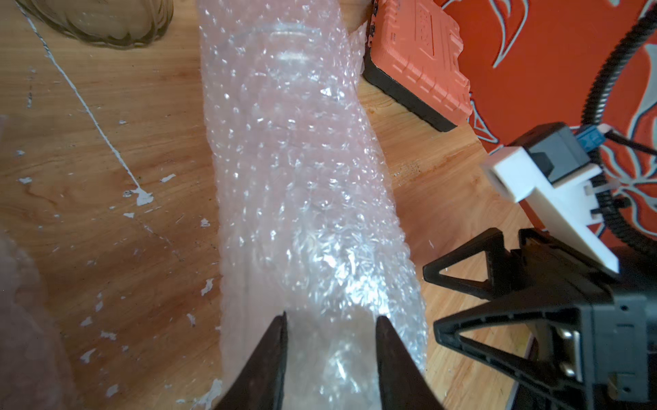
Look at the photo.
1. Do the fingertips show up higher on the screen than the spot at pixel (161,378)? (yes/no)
Yes
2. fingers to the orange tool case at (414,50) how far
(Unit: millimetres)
~356 mm
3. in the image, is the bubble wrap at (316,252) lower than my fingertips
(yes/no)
No
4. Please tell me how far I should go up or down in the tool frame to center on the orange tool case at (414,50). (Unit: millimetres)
116 mm up
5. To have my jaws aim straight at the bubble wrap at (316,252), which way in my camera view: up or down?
Up
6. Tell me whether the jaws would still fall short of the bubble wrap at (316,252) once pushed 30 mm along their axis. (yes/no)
No
